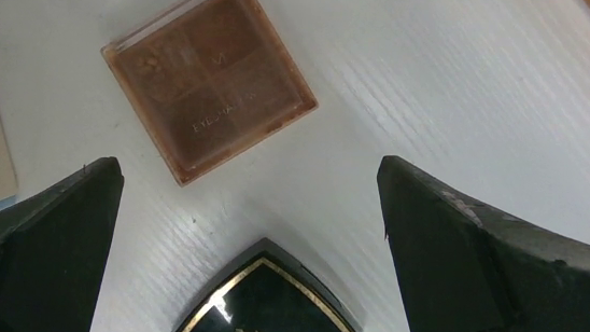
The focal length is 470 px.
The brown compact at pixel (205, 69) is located 60 millimetres from the end effector's fingertips.
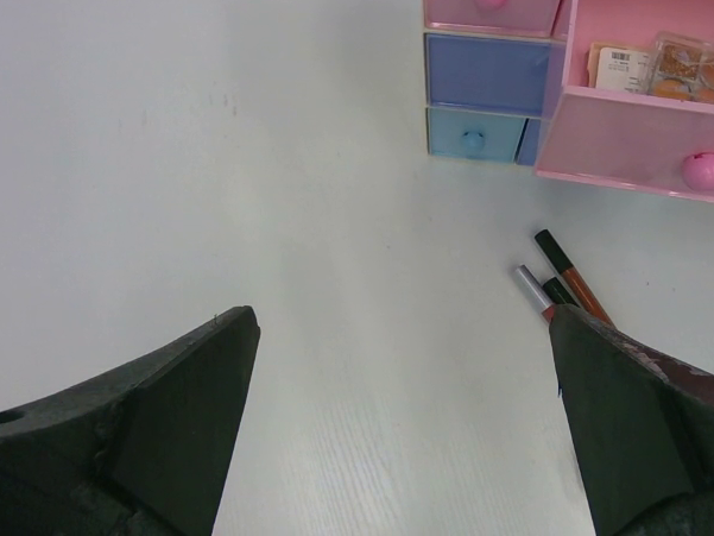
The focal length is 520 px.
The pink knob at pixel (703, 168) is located 163 millimetres from the end effector's fingertips.
